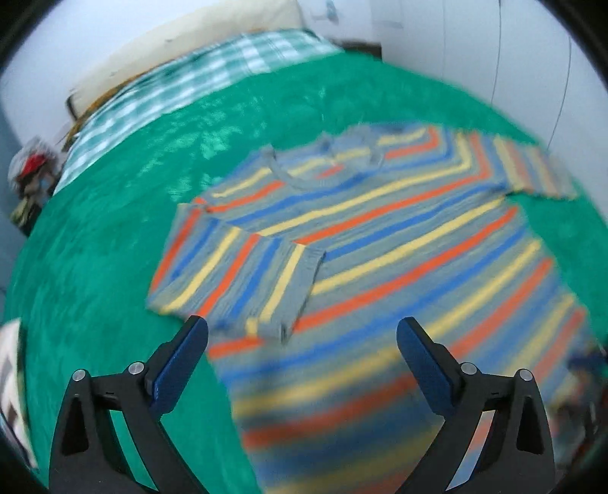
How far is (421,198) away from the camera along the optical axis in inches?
9.27

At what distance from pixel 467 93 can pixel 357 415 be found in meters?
0.713

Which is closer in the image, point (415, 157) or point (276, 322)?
point (276, 322)

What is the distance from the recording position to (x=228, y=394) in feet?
0.515

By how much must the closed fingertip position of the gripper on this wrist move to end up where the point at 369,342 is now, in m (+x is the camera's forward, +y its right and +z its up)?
(0.035, 0.053, -0.035)

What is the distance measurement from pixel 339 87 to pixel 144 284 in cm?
59.0

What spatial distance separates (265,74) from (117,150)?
0.633 m

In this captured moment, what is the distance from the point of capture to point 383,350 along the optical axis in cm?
15.9

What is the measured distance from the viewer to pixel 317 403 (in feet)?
0.478

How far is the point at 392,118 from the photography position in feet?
1.151

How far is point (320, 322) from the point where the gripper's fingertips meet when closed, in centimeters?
5.8

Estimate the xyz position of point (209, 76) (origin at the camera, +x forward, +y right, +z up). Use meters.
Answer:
(0.847, -0.440, 0.851)

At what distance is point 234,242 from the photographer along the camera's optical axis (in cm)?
23.6

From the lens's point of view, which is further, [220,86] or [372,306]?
[220,86]

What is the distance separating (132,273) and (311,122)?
37.6cm

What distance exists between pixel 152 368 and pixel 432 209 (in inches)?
10.59

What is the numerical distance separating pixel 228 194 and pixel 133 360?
23.1 cm

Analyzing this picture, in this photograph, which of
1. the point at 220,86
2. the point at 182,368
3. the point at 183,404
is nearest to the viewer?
the point at 182,368

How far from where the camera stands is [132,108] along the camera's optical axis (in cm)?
83.4

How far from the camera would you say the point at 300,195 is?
0.264 meters

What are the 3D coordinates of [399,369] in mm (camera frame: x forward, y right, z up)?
(149, 74, -88)

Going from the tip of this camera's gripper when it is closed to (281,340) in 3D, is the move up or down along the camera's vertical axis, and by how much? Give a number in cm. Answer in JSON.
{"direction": "down", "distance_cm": 3.6}

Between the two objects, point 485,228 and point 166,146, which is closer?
point 485,228

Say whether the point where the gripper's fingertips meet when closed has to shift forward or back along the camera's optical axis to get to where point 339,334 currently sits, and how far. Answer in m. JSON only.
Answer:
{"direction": "forward", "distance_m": 0.043}

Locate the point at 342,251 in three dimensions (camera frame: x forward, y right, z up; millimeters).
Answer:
(215, 39, 0)

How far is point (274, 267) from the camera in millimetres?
214

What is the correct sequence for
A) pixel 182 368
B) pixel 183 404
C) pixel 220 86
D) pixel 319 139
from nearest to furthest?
pixel 182 368
pixel 183 404
pixel 319 139
pixel 220 86
